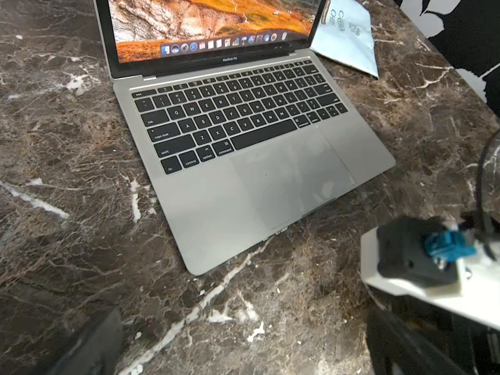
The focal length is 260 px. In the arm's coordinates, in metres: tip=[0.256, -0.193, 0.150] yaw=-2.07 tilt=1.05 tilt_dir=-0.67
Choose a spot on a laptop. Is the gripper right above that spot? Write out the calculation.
Laptop: pixel (252, 188)
Spot straight below the gripper: (194, 335)
Offset right in the image ≈ 0.049 m
Offset up in the image ≈ 0.127 m
Image right, in the arm's axes = (cos(yaw), sin(yaw)) = (cos(-2.07), sin(-2.07)) = (-0.479, -0.878)
Image up, in the arm's axes = (-sin(yaw), cos(yaw)) = (0.878, -0.479)
Move = offset right · image right + offset up · image up = 0.049 · (-0.479, -0.878) + 0.127 · (0.878, -0.479) = (0.088, -0.104) m
Target = tip + move = (0.256, -0.193) + (0.088, -0.104) = (0.344, -0.297) m
Length of the move = √(0.088² + (-0.104)²) = 0.136 m
Lined up (within 0.02 m)? 0.136 ≥ 0.02, so no
